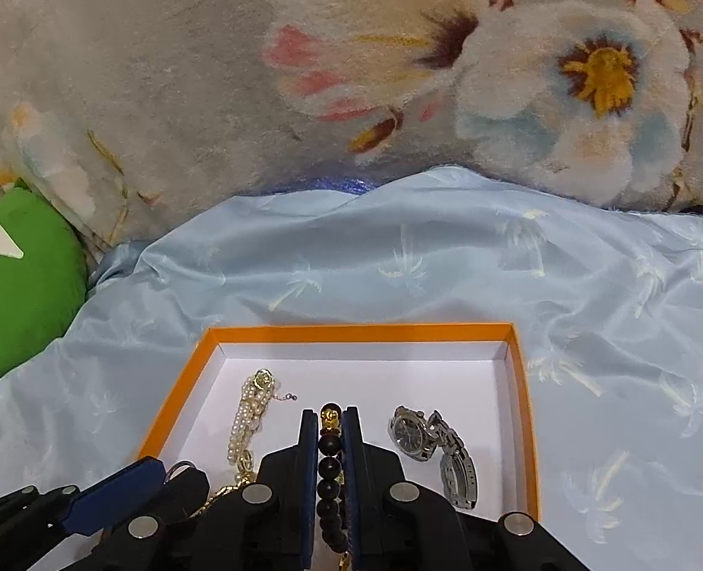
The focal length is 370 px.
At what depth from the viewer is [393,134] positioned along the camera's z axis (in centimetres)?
29.2

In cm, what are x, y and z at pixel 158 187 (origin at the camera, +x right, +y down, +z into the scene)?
(-21.1, -11.5, 36.0)

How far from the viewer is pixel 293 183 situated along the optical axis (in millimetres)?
346

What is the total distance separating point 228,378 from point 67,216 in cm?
38.9

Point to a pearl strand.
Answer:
[249,415]

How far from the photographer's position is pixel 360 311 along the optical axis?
257mm

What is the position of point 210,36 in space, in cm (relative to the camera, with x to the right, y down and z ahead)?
(-11.0, -21.1, 23.7)

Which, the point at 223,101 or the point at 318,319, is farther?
the point at 223,101

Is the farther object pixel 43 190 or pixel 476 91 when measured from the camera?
pixel 43 190

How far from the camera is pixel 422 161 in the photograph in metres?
0.306

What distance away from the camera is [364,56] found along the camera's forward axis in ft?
0.794

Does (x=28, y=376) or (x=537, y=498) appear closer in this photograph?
(x=537, y=498)

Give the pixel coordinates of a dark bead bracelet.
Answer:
[331,486]

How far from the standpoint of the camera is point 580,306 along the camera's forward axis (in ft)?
0.681

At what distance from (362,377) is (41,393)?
0.324 meters

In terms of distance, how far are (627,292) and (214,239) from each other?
0.336 meters

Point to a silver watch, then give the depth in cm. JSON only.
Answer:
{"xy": [432, 448], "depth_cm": 17.2}

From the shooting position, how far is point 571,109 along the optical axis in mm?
230

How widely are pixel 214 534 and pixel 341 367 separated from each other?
0.184m

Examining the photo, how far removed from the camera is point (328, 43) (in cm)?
23.7
